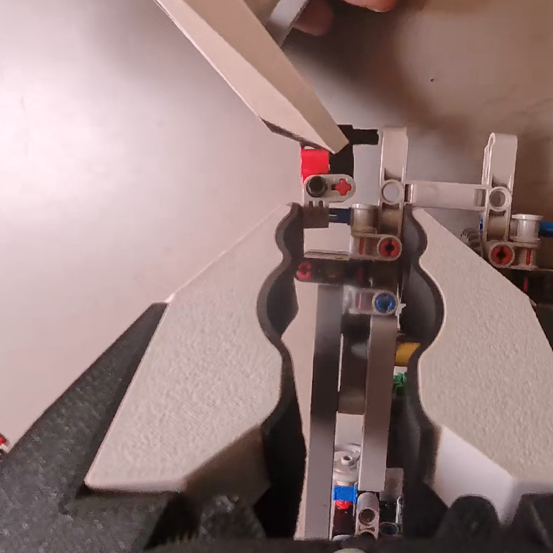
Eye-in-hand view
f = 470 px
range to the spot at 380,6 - 0.147 m
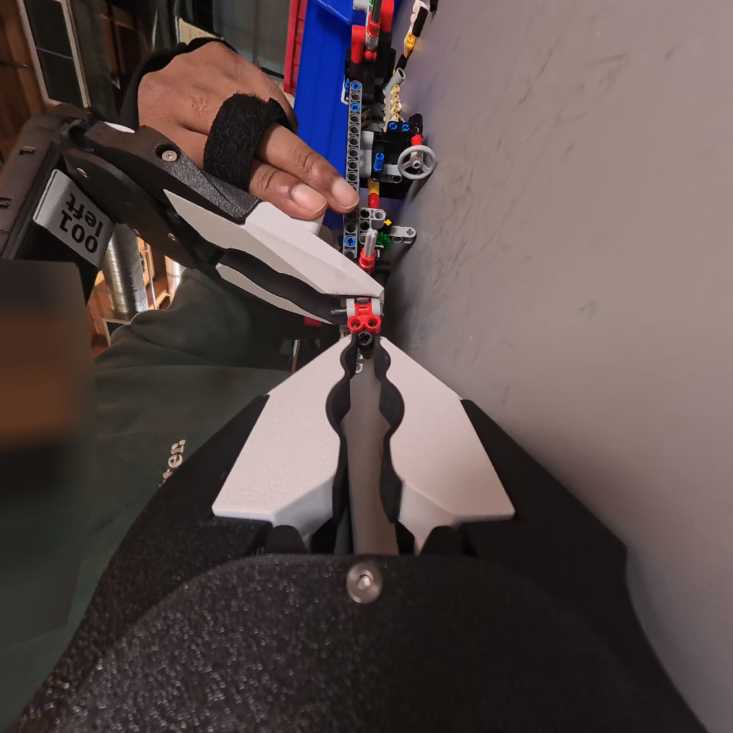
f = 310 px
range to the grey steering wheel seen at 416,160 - 0.184 m
